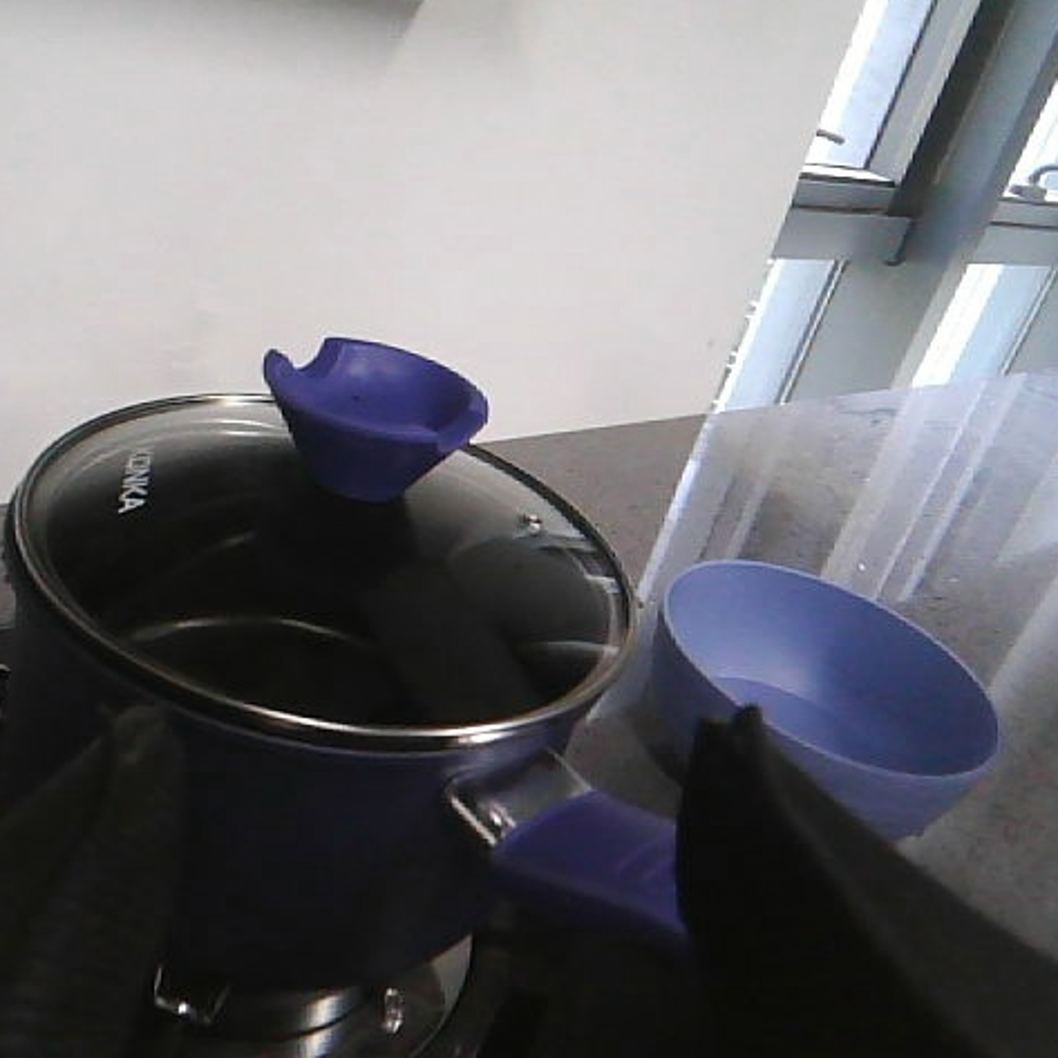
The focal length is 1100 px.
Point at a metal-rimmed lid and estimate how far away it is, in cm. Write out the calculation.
Location: (448, 616)
Endpoints: (12, 504), (625, 651)
Apparent size = sqrt((625 - 12)**2 + (651 - 504)**2) = 630 px
Actual size ~ 15.7 cm
Distance = focal length * actual size / apparent size = 1100 * 15.7 / 630 = 27.4 cm
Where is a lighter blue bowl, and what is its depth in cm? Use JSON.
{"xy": [875, 710], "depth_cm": 52.3}
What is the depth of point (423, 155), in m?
0.606
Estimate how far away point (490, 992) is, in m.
0.345
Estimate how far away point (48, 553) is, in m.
0.261
